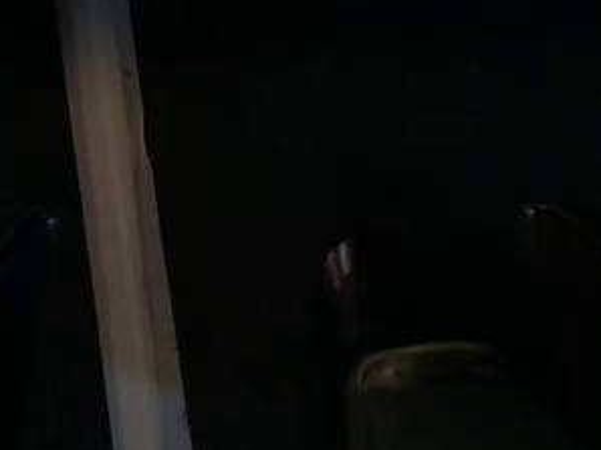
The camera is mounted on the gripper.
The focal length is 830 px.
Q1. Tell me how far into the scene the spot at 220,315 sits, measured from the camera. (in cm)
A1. The camera is 67.0 cm from the spot at 220,315.

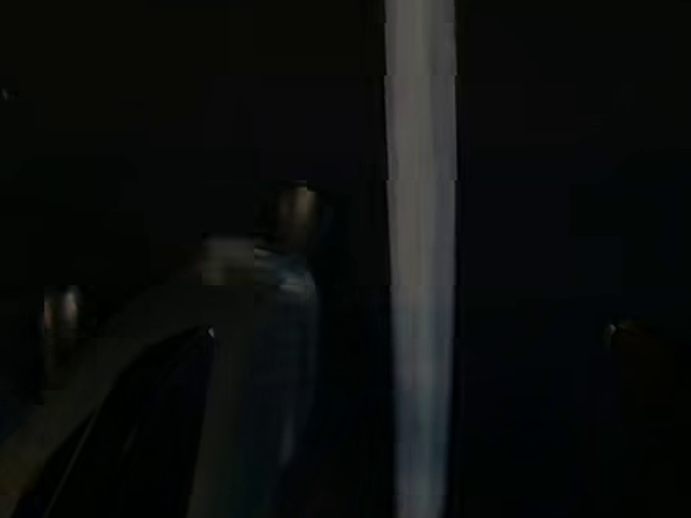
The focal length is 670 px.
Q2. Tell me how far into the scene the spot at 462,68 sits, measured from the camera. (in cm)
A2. The camera is 60.4 cm from the spot at 462,68.

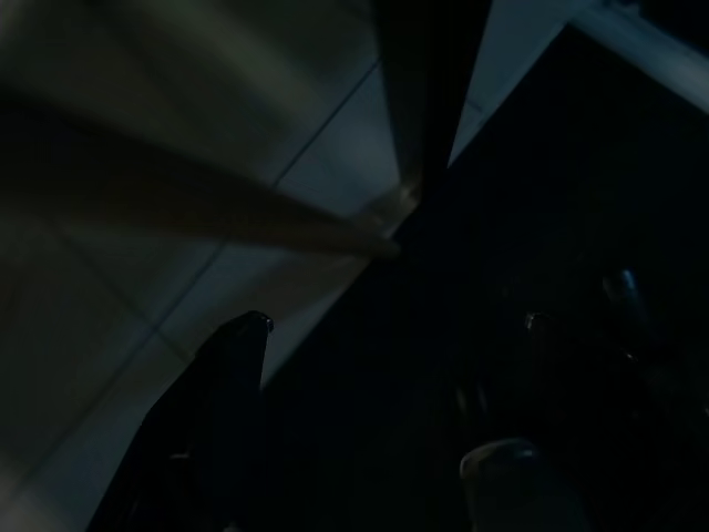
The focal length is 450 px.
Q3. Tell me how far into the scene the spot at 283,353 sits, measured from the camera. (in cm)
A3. The camera is 64.8 cm from the spot at 283,353.

